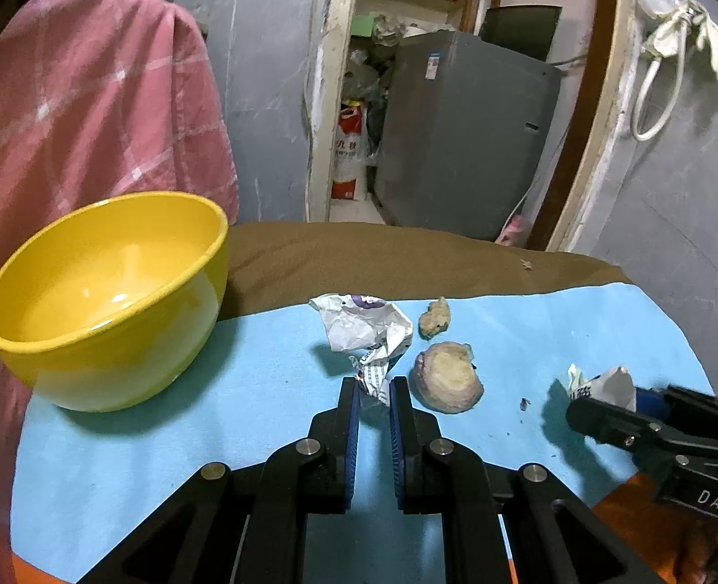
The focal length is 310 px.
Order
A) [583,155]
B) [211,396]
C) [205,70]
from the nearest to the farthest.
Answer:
[211,396], [205,70], [583,155]

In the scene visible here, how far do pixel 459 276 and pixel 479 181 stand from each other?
96.8 cm

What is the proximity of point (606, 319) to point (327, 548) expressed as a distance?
0.792ft

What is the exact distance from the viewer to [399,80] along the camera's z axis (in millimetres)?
1040

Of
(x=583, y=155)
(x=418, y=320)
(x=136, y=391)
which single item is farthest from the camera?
(x=583, y=155)

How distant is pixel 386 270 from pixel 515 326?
0.300 feet

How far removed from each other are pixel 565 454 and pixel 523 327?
0.086 metres

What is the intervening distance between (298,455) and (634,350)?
241mm

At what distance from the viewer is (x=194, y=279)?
98 millimetres

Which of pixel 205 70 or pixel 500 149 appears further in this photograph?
pixel 500 149

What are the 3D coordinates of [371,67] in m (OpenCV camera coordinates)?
(0.047, -1.064, 1.174)

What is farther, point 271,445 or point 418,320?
point 418,320

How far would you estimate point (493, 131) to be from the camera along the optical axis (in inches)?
34.69

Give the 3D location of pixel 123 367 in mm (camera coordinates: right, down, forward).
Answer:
(-81, 24, 80)

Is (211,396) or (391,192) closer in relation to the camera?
(211,396)

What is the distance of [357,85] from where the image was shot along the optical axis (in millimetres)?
1244

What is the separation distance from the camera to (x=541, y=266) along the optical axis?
0.226 m

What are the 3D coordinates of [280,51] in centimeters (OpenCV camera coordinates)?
(-13.7, -41.1, 39.4)

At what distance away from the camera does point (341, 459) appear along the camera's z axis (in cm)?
7.4

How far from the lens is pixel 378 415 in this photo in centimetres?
13.0

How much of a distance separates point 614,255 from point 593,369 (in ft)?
2.647

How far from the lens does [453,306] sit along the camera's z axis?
0.182 meters

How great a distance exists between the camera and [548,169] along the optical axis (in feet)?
3.027
